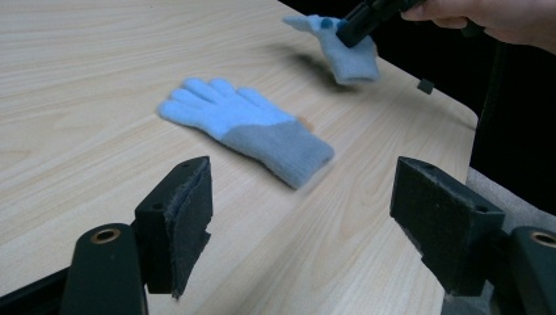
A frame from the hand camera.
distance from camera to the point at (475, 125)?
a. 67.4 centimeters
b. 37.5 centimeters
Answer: b
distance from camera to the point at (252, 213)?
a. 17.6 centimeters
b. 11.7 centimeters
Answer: a
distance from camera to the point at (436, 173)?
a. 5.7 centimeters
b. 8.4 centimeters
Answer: b
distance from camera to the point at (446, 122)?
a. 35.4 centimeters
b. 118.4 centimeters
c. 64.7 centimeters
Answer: a
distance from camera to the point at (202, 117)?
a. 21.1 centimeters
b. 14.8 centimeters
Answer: a
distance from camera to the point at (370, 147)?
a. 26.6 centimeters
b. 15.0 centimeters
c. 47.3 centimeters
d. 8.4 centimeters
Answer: a
